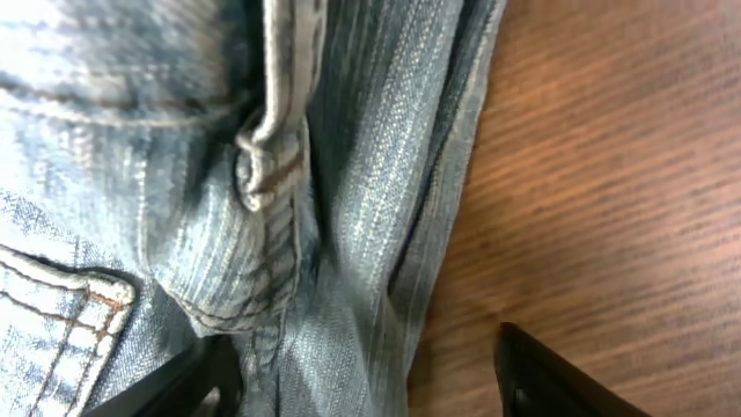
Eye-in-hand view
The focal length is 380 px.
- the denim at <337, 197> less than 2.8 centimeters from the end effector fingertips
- No.
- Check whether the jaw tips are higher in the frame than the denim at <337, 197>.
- No.
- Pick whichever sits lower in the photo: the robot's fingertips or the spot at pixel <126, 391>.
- The spot at pixel <126, 391>.
